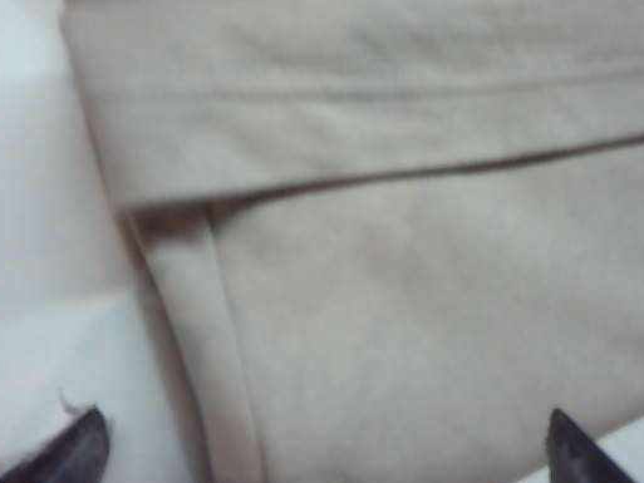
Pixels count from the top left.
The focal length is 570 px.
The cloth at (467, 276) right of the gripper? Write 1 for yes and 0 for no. 1
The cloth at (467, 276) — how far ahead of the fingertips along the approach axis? About 63 mm
